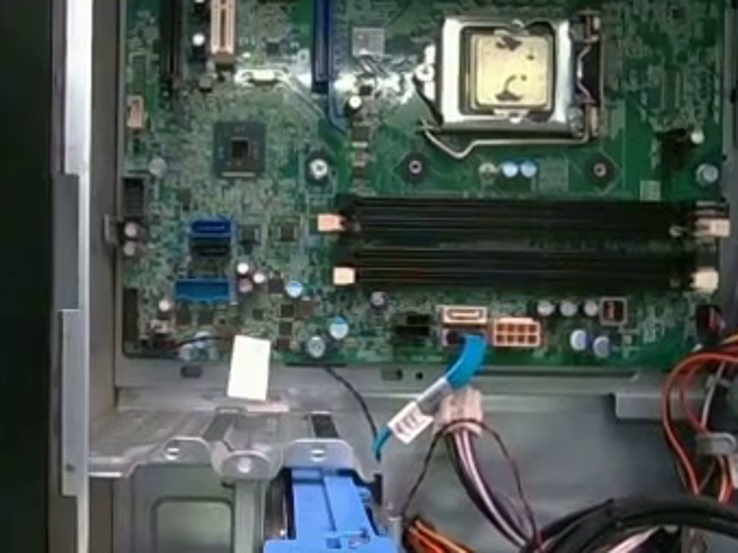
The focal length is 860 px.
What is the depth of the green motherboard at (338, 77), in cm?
35.4
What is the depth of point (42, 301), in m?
0.200
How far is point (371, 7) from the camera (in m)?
0.352
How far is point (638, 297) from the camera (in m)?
0.351
